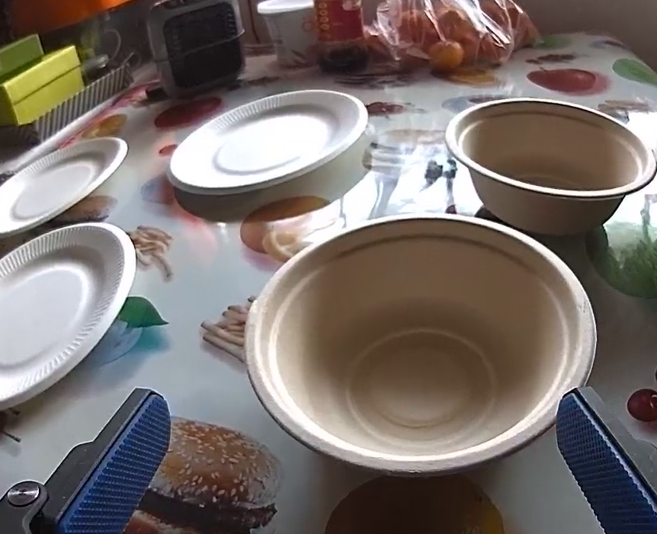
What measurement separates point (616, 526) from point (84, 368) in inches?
10.06

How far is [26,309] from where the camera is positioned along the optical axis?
28.3cm

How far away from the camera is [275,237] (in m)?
0.300

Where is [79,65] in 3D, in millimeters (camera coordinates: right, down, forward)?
(-419, -329, 649)

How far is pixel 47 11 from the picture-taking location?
2.143 feet

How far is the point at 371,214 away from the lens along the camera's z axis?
30.3 cm

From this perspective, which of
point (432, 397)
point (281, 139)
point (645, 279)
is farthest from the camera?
point (281, 139)

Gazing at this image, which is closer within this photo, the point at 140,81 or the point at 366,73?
the point at 366,73

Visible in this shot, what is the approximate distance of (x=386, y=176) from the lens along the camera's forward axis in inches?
13.19

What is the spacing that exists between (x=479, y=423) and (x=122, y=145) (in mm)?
409

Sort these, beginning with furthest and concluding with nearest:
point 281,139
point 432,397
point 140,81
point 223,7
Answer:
point 140,81
point 223,7
point 281,139
point 432,397

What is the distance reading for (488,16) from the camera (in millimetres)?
493

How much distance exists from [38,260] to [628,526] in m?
0.388

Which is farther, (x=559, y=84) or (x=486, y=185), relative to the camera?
(x=559, y=84)

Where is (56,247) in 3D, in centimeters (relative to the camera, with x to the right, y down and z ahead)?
(-21.5, -1.4, 32.7)

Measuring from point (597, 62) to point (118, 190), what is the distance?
56.2 centimetres

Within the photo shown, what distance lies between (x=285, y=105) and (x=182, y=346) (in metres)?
0.286

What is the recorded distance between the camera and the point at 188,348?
23.7 cm

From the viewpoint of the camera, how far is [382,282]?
22.1 centimetres

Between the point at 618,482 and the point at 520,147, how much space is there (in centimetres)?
27.1

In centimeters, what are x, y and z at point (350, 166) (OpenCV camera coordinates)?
(1.6, -7.7, 35.3)

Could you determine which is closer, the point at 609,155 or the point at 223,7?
the point at 609,155

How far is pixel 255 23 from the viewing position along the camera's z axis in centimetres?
79.7
